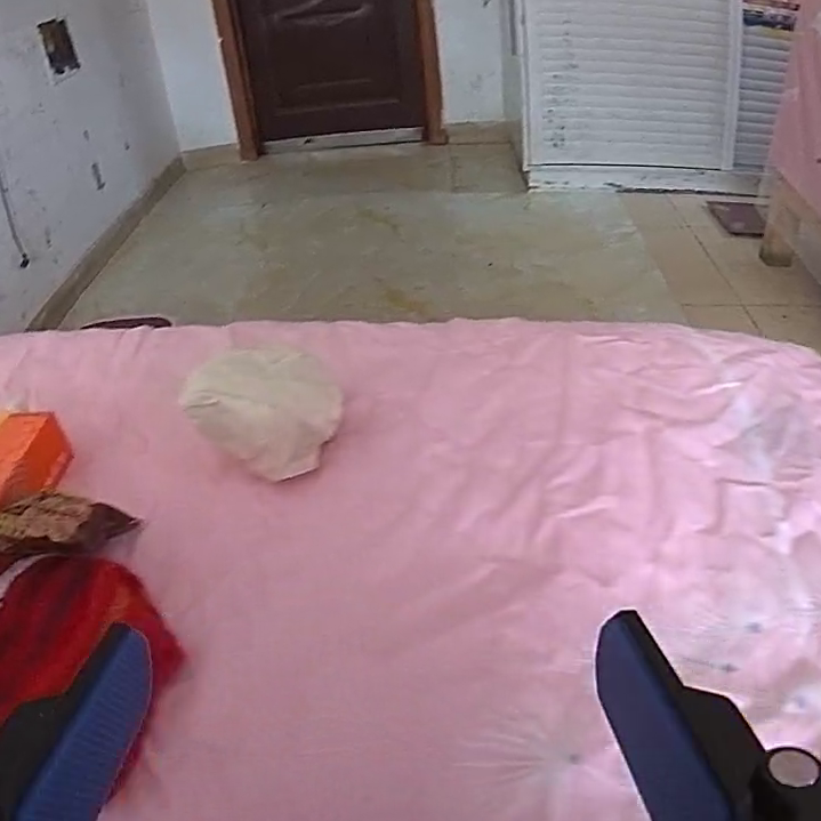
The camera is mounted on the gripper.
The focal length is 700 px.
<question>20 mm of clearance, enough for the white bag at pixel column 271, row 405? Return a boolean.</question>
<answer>False</answer>
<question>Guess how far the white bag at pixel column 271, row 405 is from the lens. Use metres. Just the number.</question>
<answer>0.236</answer>
